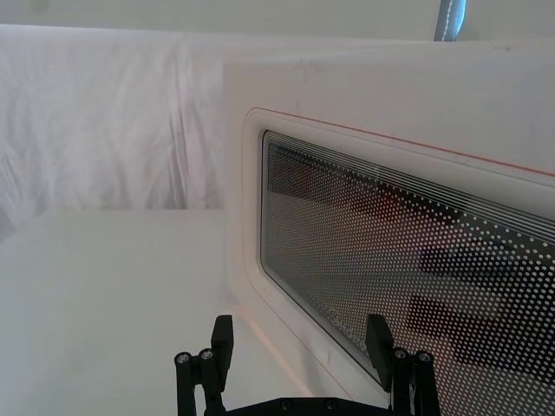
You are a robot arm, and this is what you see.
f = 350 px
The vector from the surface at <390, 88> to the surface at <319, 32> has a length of 77.5 cm.
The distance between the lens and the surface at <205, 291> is 41.0 cm.
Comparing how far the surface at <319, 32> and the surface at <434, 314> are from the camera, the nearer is the surface at <434, 314>.
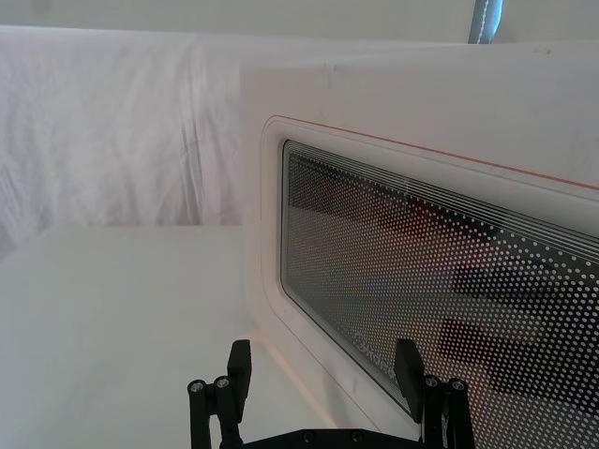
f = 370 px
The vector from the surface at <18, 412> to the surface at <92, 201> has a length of 43.8 cm.
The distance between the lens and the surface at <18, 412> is 29.2 cm.
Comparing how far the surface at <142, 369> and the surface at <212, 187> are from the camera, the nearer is the surface at <142, 369>.
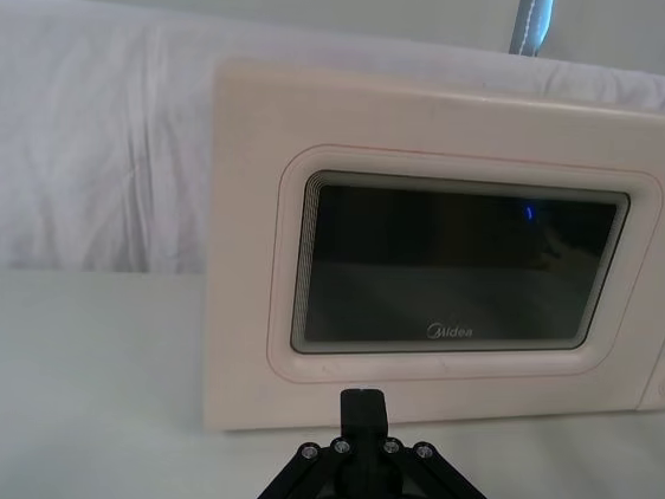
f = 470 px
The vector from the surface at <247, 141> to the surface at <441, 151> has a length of 11.2 cm.
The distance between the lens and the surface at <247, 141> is 24.8 cm.
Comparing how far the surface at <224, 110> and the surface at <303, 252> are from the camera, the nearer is the surface at <224, 110>.
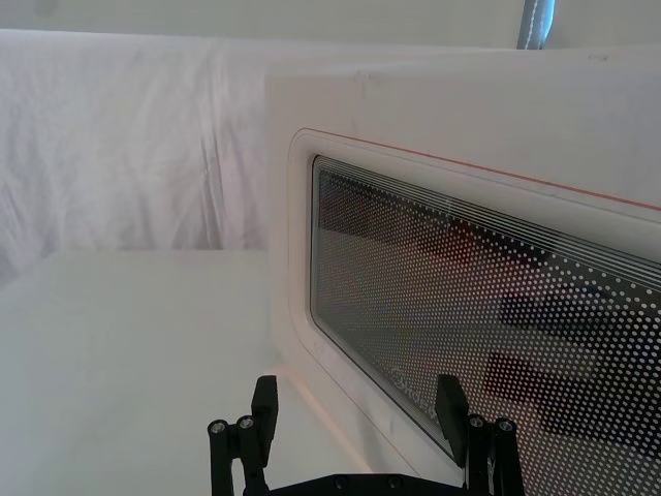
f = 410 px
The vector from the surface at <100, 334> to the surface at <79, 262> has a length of 20.1 cm.
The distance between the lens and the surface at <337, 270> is 27.4 cm.
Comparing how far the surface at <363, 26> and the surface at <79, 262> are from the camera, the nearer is the surface at <79, 262>.
